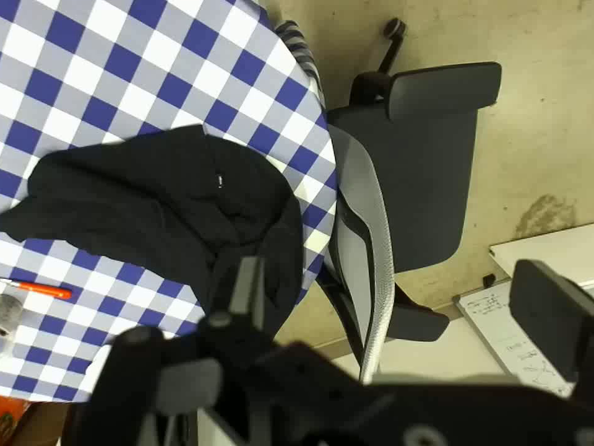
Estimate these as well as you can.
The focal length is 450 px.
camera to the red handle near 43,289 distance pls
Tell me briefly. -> 0.822 meters.
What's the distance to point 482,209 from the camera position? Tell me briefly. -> Approximately 2.066 meters.
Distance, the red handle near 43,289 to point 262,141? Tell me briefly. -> roughly 0.479 meters
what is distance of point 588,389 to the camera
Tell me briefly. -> About 0.086 meters.
